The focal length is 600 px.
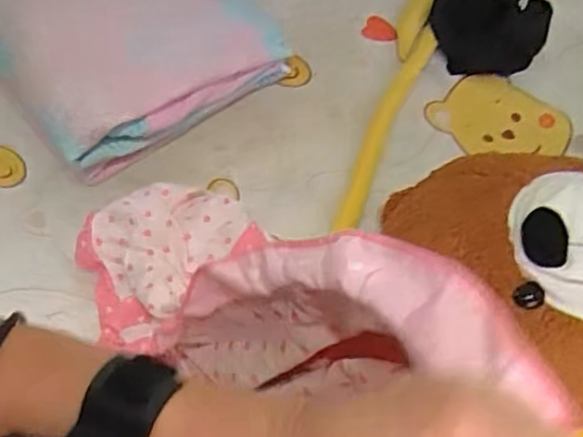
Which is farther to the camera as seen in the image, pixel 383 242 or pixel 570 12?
pixel 570 12

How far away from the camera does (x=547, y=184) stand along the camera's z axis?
0.844 metres

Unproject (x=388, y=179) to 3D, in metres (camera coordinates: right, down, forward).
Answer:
(0.170, -0.066, 1.176)

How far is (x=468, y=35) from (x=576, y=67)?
20.2cm

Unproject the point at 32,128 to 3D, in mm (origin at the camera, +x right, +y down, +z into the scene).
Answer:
(-471, -164, 1069)

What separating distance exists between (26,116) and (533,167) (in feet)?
2.720

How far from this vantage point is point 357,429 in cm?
23.3

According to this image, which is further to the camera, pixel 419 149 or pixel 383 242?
pixel 419 149

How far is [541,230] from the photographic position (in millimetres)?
800

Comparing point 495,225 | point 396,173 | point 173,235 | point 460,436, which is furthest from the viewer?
point 396,173

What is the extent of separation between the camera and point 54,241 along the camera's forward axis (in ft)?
3.167

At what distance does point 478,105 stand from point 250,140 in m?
0.431

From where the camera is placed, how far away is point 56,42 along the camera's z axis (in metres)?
1.060

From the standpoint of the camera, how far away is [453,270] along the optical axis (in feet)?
1.176

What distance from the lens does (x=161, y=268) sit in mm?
865

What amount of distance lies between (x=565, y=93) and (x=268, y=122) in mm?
547

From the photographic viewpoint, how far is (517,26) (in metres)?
1.276

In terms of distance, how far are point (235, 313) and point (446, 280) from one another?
288mm

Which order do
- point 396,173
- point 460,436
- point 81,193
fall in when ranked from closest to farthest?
point 460,436
point 81,193
point 396,173

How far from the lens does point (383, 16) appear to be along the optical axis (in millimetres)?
1407

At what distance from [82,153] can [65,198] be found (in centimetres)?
9.2

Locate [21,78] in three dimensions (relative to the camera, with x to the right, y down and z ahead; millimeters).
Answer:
(-498, -258, 1090)

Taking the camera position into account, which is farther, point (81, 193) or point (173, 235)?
point (81, 193)
